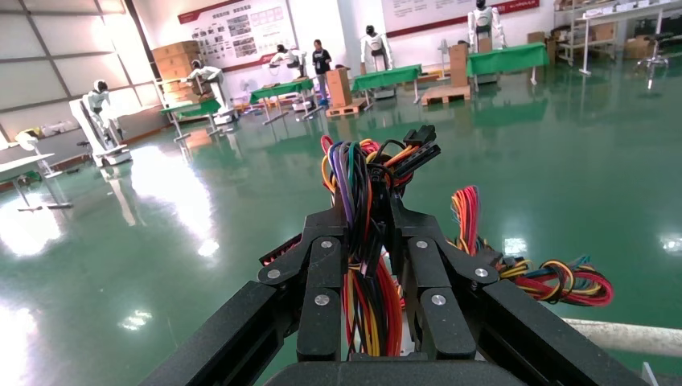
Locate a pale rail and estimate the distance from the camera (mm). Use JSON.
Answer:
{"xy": [623, 336], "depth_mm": 374}

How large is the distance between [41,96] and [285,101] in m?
5.263

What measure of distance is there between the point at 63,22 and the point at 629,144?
34.990ft

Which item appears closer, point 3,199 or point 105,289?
point 105,289

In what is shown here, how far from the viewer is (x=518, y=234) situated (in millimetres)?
2225

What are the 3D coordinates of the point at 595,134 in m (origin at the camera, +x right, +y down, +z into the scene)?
(2.589, -0.639, 3.580)

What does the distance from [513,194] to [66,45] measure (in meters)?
9.789

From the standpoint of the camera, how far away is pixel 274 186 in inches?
150.61

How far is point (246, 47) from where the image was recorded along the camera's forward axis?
9.231 metres

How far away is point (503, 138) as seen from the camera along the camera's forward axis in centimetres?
398.1

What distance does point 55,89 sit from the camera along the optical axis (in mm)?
7652

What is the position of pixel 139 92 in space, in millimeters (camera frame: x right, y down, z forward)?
(-5541, -2836, 9429)

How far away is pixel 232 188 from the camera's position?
398.9 cm

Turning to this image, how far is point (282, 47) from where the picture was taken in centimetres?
857.3

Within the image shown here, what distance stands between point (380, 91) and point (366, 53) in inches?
35.62

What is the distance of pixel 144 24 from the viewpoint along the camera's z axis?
370.57 inches

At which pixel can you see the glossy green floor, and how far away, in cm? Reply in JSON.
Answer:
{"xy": [579, 161], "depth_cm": 305.2}

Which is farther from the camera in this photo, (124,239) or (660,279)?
(124,239)

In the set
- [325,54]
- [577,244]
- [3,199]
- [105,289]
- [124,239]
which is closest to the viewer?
[577,244]
